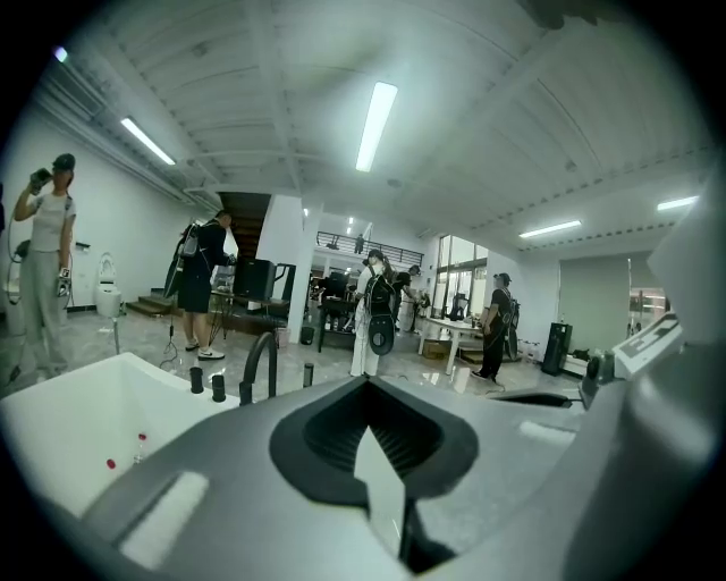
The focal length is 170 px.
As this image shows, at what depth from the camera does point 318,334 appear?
300.2cm

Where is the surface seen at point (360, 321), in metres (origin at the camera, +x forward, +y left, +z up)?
(1.892, 0.051, -0.355)

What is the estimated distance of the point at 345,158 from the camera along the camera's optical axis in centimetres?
205.5

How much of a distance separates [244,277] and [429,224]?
3.303 metres

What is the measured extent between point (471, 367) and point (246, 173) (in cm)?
540.5

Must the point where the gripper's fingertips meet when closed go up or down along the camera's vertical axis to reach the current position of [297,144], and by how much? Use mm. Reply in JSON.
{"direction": "up", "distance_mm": 2026}

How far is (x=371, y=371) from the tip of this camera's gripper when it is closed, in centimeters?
204.0

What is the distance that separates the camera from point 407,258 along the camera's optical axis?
5465 millimetres

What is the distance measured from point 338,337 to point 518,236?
449.6 centimetres

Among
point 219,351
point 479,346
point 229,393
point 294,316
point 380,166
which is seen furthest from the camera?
point 479,346

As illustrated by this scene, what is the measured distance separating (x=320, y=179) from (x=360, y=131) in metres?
1.290

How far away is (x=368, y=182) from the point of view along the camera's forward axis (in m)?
2.565

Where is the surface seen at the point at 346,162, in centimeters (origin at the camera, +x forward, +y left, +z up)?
(213.1, 26.3, 184.6)

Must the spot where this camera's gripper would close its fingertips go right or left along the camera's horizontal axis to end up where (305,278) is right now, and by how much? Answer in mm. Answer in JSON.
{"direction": "left", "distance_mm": 979}

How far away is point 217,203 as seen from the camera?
3.085 meters

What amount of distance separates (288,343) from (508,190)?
4.162 metres

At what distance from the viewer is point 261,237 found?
2.755 metres

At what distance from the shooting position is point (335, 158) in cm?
207.0

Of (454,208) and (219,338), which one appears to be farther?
(454,208)

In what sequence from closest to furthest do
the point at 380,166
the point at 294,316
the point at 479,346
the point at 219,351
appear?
1. the point at 219,351
2. the point at 380,166
3. the point at 294,316
4. the point at 479,346

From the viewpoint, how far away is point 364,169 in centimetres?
185.6

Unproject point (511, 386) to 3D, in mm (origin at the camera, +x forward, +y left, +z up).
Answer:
(1852, -2150, -1419)

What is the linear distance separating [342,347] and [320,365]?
860 mm

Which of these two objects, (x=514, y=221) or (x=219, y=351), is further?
(x=514, y=221)

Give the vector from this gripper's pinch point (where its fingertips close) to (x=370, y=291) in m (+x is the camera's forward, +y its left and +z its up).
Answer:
(1.721, -0.053, 0.043)

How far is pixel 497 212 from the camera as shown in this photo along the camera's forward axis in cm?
249.5

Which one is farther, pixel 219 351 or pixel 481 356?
pixel 481 356
